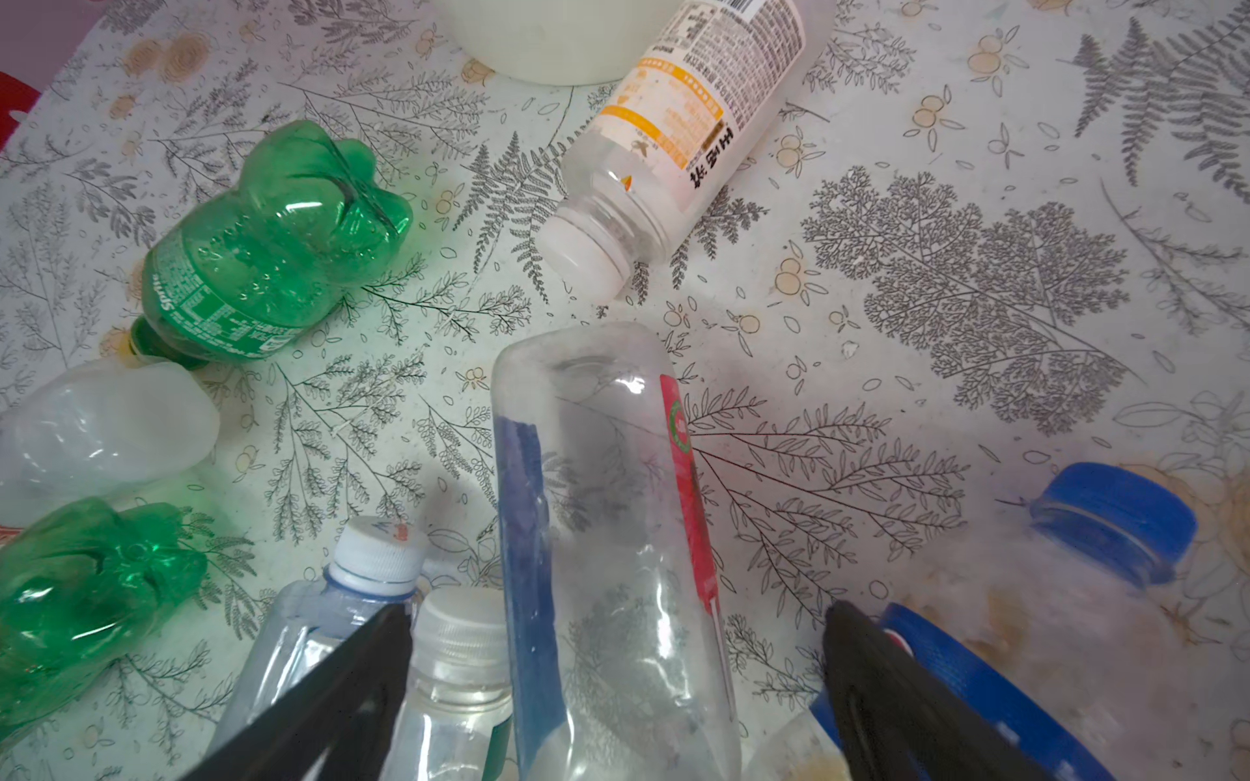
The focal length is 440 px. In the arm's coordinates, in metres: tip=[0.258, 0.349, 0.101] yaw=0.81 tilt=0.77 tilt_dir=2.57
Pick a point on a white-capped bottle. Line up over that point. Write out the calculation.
White-capped bottle: at (459, 629)
Going straight down, the gripper lands at: (631, 607)
Error right in the image ≈ -0.060 m
Error up in the image ≈ -0.011 m
Image right, in the arm's axes = (cos(yaw), sin(yaw)) = (cos(0.81), sin(0.81)) = (0.689, 0.724)
Image up, in the arm's axes = (-sin(yaw), cos(yaw)) = (-0.724, 0.689)
Move = error right × image right + error up × image up = -0.060 × (0.689, 0.724) + (-0.011) × (-0.724, 0.689) = (-0.033, -0.051) m
New position = tip + move = (0.258, 0.349) + (-0.033, -0.051) = (0.225, 0.298) m
Distance to move = √((-0.033)² + (-0.051)²) = 0.061 m
Lined up already (within 0.02 m)? 0.061 ≥ 0.02, so no
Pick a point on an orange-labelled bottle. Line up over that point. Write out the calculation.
Orange-labelled bottle: at (682, 122)
Going straight down, the gripper lands at: (631, 607)
Error right in the image ≈ 0.021 m
Error up in the image ≈ 0.150 m
Image right, in the arm's axes = (cos(yaw), sin(yaw)) = (cos(0.81), sin(0.81)) = (0.689, 0.724)
Image up, in the arm's axes = (-sin(yaw), cos(yaw)) = (-0.724, 0.689)
Move = error right × image right + error up × image up = 0.021 × (0.689, 0.724) + 0.150 × (-0.724, 0.689) = (-0.094, 0.119) m
New position = tip + move = (0.258, 0.349) + (-0.094, 0.119) = (0.164, 0.468) m
Distance to move = √((-0.094)² + 0.119²) = 0.152 m
Lined up already (within 0.02 m)? 0.152 ≥ 0.02, so no
